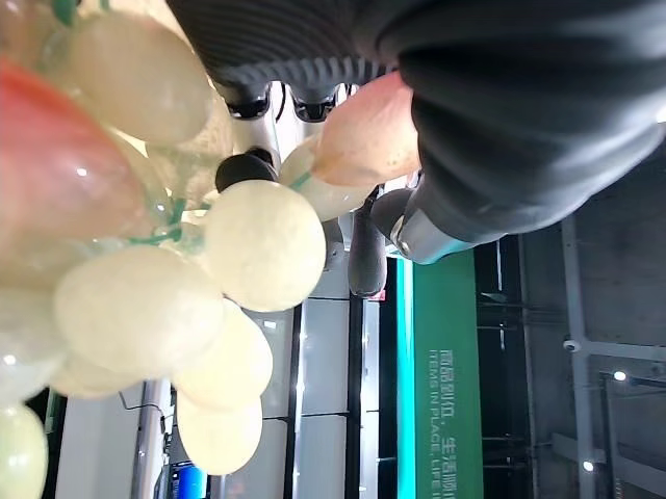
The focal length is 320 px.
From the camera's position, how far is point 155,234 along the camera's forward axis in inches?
3.60

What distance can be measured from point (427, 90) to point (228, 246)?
0.058m

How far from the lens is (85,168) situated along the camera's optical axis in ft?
0.231

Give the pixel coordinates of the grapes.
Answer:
(260,244)

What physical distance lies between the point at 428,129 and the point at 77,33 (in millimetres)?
94

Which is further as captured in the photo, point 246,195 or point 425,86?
point 246,195

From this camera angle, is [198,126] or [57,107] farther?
[198,126]

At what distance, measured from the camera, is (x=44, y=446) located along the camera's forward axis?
7.4cm

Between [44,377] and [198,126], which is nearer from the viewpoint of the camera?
[44,377]

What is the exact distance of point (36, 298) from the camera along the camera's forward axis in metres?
0.070

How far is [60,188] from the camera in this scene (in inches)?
2.67

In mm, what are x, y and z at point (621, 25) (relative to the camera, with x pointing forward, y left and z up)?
(34, -30, 26)

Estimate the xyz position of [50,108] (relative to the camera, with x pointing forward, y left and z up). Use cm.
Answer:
(7.0, 6.2, 3.5)

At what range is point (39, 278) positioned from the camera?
0.069 metres

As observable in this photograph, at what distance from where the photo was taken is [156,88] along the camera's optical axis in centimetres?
8.9

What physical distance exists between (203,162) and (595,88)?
112mm

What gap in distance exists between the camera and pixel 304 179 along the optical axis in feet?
0.343

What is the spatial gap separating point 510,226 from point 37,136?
0.100 metres
